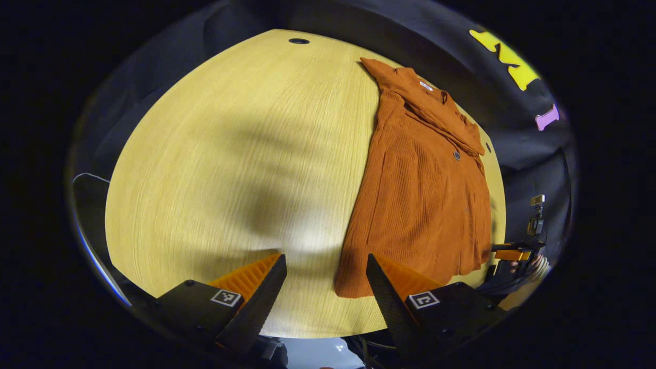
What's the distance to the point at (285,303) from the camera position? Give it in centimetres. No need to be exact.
13cm.

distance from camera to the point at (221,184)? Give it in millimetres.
144mm.

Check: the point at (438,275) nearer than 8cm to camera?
No.

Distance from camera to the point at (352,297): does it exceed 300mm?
No.

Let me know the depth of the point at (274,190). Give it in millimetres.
159mm.

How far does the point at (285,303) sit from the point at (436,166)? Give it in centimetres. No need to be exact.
30cm.

